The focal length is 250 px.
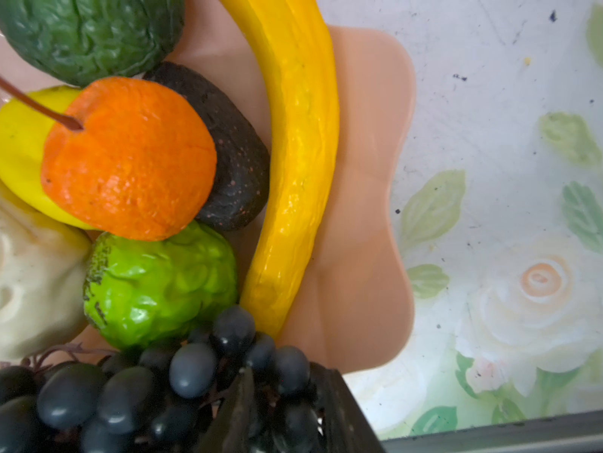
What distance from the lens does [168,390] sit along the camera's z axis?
0.085m

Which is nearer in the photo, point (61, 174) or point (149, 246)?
point (61, 174)

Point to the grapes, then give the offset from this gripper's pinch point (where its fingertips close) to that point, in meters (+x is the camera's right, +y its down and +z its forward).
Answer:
(129, 392), offset (-0.049, -0.006, -0.015)

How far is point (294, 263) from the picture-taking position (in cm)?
11.6

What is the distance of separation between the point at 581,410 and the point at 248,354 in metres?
0.241

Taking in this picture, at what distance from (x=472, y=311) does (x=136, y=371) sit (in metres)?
0.188

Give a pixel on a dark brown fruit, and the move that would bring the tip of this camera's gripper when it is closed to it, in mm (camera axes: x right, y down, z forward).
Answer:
(234, 157), offset (-25, -84, 25)

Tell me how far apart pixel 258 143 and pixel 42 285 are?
0.108 meters

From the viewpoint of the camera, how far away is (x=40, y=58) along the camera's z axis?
0.319 ft

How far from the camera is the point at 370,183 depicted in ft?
0.392

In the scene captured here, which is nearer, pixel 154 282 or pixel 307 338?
pixel 154 282

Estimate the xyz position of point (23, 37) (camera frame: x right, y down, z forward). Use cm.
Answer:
(-10.3, -6.6, 9.3)

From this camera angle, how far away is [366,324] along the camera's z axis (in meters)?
0.112

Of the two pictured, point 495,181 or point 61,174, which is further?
point 495,181

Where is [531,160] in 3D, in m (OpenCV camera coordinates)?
(0.140, -0.037, 0.166)

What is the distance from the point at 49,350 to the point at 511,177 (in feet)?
0.851

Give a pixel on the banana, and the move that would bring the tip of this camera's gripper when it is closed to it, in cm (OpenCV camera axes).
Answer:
(297,157), offset (0.4, -8.2, 1.8)

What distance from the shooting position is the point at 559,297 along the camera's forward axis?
166 mm

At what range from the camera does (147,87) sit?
0.083 metres

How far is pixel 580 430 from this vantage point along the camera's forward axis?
182 millimetres
